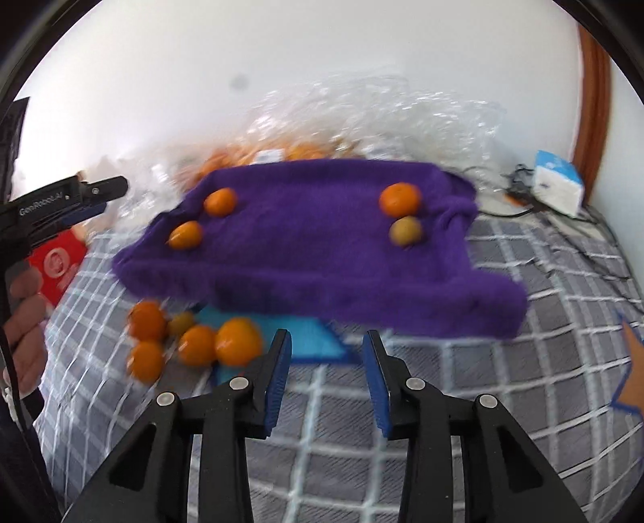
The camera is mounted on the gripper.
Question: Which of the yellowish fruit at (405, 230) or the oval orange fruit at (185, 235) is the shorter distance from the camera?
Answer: the yellowish fruit

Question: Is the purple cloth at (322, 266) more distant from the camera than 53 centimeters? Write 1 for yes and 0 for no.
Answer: 0

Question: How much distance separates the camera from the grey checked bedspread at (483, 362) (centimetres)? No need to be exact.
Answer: roughly 14 centimeters

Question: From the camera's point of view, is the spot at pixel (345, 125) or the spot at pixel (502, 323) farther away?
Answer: the spot at pixel (345, 125)

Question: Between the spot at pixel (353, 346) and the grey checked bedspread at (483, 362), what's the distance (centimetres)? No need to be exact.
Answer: roughly 10 centimeters

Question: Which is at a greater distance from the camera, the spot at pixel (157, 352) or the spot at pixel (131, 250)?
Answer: the spot at pixel (131, 250)

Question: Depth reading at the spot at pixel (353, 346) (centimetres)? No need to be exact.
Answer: roughly 17 centimeters

